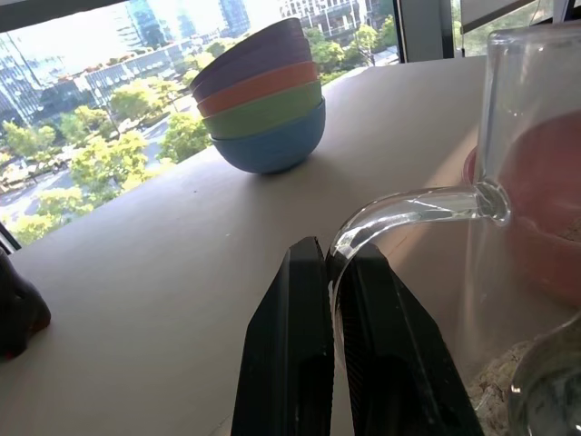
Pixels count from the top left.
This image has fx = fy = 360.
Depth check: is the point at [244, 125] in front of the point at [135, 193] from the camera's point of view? Yes.
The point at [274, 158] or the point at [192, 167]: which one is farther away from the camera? The point at [192, 167].
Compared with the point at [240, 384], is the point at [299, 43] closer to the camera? No.
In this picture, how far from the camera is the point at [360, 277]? 3.0 inches.
